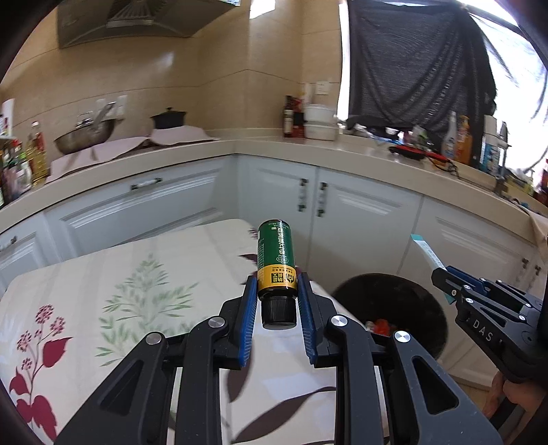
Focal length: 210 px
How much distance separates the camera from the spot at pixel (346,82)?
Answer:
97.2 cm.
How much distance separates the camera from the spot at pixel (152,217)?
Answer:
65.8 cm.
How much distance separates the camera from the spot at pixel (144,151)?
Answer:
57.1 cm.
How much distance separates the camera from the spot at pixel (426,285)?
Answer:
51.5 cm.
